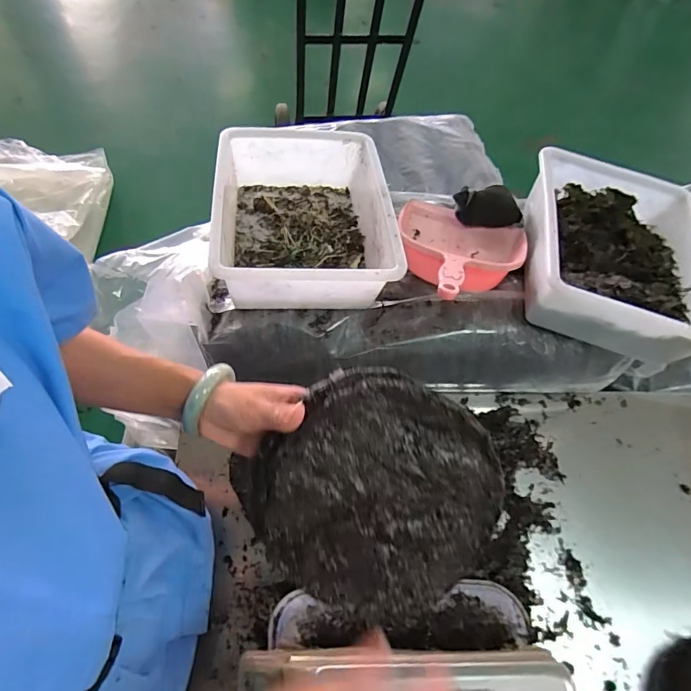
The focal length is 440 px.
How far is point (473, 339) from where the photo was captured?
2.429 feet

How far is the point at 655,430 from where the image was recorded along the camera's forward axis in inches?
34.33

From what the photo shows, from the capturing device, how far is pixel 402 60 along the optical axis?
188 millimetres

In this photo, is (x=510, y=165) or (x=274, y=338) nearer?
(x=274, y=338)

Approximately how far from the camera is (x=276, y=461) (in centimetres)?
36.0

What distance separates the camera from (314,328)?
695 mm

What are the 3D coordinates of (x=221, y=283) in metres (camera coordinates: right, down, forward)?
(-0.208, -0.105, 0.715)

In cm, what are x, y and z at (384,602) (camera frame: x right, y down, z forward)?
(3.1, 21.8, 40.1)

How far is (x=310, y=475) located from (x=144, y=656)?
0.22m

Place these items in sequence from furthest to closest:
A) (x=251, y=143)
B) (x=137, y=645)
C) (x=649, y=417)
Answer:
(x=649, y=417) > (x=251, y=143) > (x=137, y=645)

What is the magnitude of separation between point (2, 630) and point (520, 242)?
0.84 meters

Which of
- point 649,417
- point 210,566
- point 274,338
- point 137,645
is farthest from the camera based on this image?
point 649,417

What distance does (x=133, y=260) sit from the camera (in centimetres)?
108.9

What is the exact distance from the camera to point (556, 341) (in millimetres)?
776

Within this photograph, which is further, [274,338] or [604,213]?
[604,213]

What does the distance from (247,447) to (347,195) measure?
24.03 inches

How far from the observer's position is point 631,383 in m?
0.90

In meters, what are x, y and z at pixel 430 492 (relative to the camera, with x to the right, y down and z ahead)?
(0.070, 0.124, 0.397)

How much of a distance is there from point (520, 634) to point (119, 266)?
109.6 centimetres

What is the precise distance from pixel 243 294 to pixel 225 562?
1.323ft

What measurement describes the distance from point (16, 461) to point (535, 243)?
2.636ft

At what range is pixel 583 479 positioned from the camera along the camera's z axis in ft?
2.66

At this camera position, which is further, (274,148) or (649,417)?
(649,417)
